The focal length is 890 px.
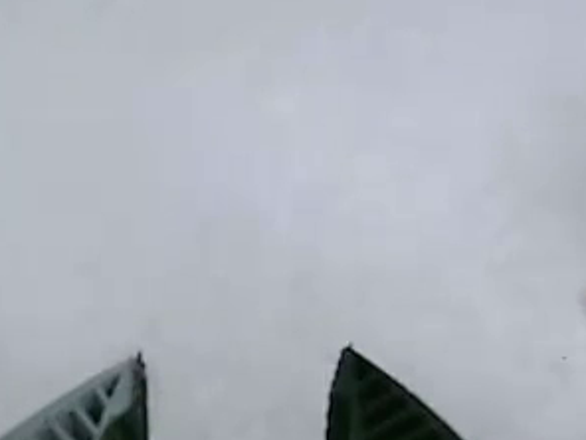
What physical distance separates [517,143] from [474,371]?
3.48 inches

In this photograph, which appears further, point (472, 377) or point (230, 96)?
point (230, 96)

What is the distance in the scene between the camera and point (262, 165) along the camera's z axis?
307 millimetres

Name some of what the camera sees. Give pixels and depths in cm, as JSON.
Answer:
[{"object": "table", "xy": [159, 36], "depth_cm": 35.7}]

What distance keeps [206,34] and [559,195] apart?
0.150 meters

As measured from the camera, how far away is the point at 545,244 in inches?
10.91

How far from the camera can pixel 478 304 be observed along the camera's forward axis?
0.870 feet

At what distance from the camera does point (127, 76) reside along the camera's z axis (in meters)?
0.343

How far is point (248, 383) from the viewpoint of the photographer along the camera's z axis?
0.829 feet

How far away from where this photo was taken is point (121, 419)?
11.5 cm

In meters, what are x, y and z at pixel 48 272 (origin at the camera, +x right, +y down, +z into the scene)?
(-0.079, 0.017, 0.284)

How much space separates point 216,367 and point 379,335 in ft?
0.156

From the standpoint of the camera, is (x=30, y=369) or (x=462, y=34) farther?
(x=462, y=34)

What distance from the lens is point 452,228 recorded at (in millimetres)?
283

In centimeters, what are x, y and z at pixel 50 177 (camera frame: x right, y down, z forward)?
(-8.6, -1.5, 31.1)

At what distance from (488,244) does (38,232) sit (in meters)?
0.145

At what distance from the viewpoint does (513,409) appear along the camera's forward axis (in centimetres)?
24.4
